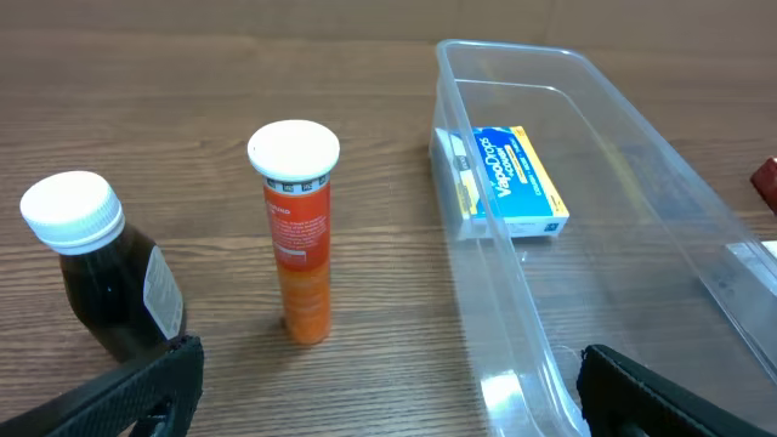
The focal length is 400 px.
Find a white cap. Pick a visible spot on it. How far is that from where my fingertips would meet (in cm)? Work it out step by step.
Where the fingertips would meet: at (385, 359), depth ≈ 9.5 cm
White cap: at (71, 205), depth ≈ 14.9 cm
Ahead = object depth - fingertip depth = 14.9 - 9.5 = 5.4 cm
Right of the fingertips ≈ -12.1 cm
Down from the fingertips ≈ -3.9 cm
Total distance = √(ahead² + right² + down²) = √(5.4² + (-12.1)² + (-3.9)²) = 13.8 cm
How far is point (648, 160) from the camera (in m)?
0.285
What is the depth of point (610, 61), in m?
0.598
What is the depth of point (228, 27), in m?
0.546
